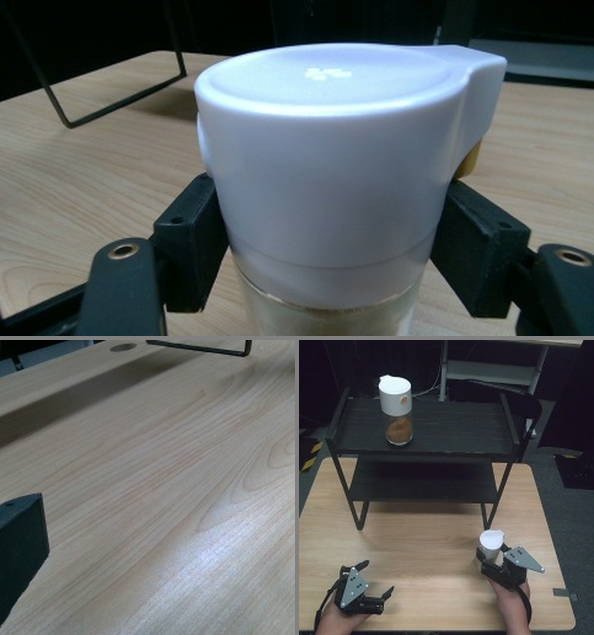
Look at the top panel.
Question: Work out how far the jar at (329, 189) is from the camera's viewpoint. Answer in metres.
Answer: 0.053 m

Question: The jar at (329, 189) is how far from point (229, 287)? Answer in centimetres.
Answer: 13.8 cm

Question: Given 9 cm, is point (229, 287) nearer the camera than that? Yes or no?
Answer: no

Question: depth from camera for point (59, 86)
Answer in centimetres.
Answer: 43.5 cm

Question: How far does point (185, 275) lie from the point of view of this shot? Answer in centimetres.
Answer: 6.7 cm

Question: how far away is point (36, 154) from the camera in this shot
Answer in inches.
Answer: 11.3 in

